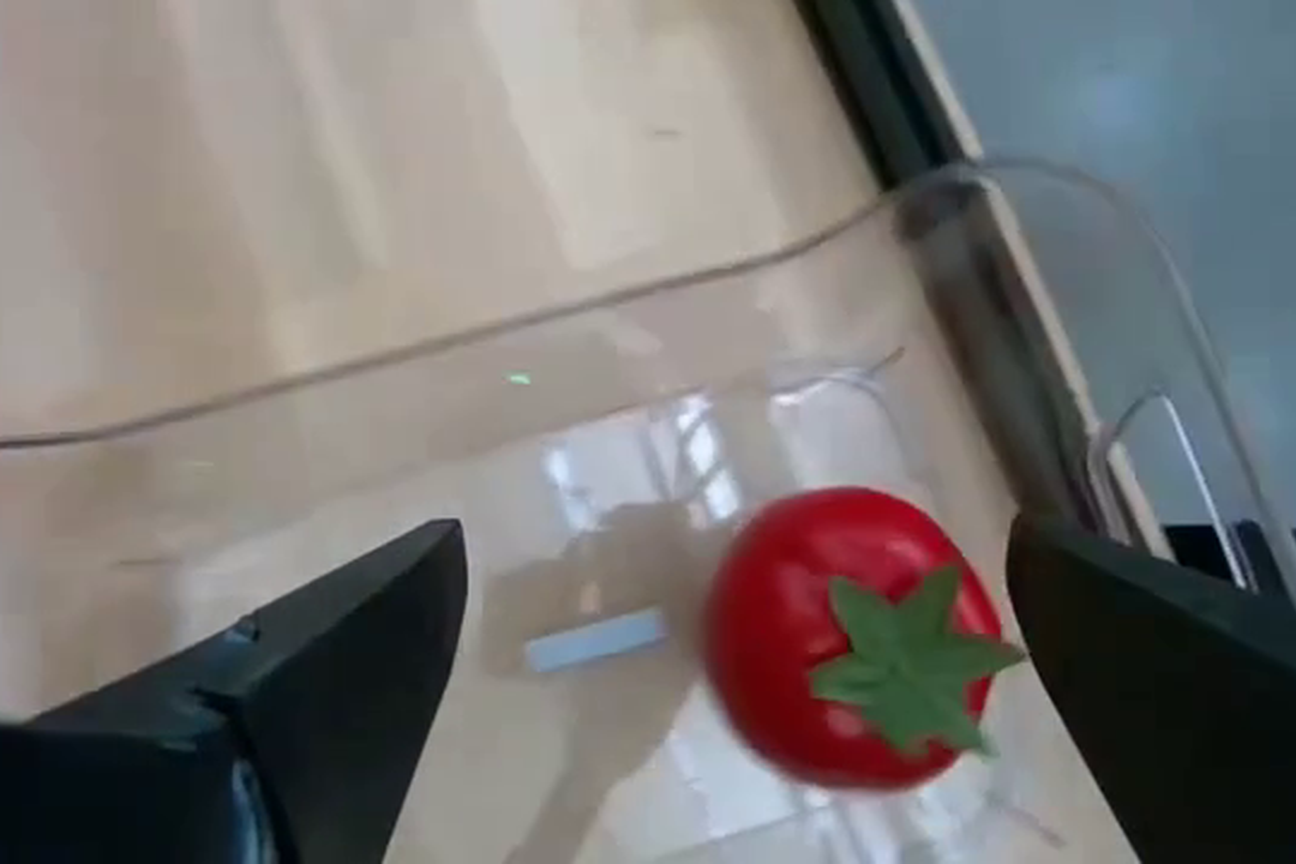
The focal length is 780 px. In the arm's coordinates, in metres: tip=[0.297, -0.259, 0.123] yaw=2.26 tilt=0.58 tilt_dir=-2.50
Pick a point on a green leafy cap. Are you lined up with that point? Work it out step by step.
Green leafy cap: at (903, 675)
Where the gripper would land: (673, 591)
Error right in the picture: about 0.047 m
Error up in the picture: about -0.019 m
Picture right, in the arm's axes = (cos(yaw), sin(yaw)) = (cos(2.26), sin(2.26)) = (-0.636, 0.772)
Picture up, in the arm's axes = (-sin(yaw), cos(yaw)) = (-0.772, -0.636)
Move = error right * picture right + error up * picture up = 0.047 * (-0.636, 0.772) + (-0.019) * (-0.772, -0.636) = (-0.015, 0.048) m
Goal = tip + move = (0.297, -0.259) + (-0.015, 0.048) = (0.282, -0.211) m
Length of the move = sqrt((-0.015)^2 + 0.048^2) = 0.050 m
Lined up (within 0.02 m)? 0.050 >= 0.02, so no
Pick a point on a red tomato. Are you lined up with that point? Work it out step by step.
Red tomato: at (834, 531)
Where the gripper would land: (673, 591)
Error right in the picture: about 0.033 m
Error up in the picture: about 0.012 m
Picture right, in the arm's axes = (cos(yaw), sin(yaw)) = (cos(2.26), sin(2.26)) = (-0.636, 0.772)
Picture up, in the arm's axes = (-sin(yaw), cos(yaw)) = (-0.772, -0.636)
Move = error right * picture right + error up * picture up = 0.033 * (-0.636, 0.772) + 0.012 * (-0.772, -0.636) = (-0.030, 0.018) m
Goal = tip + move = (0.297, -0.259) + (-0.030, 0.018) = (0.267, -0.241) m
Length of the move = sqrt((-0.030)^2 + 0.018^2) = 0.035 m
Lined up (within 0.02 m)? 0.035 >= 0.02, so no
